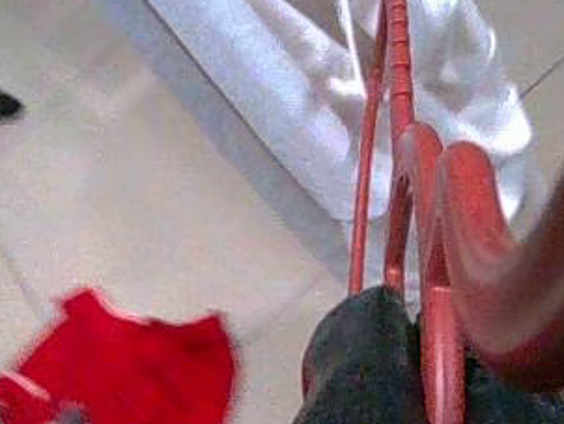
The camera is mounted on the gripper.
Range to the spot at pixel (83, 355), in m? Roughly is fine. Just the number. 0.97
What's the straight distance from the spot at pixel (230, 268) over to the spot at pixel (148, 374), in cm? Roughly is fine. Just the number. 16
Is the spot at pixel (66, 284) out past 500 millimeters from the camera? Yes.
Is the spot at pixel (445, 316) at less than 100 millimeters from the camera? Yes.
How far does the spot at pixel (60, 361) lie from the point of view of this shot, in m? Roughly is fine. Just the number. 0.99
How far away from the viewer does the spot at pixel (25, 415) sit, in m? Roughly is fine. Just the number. 0.99
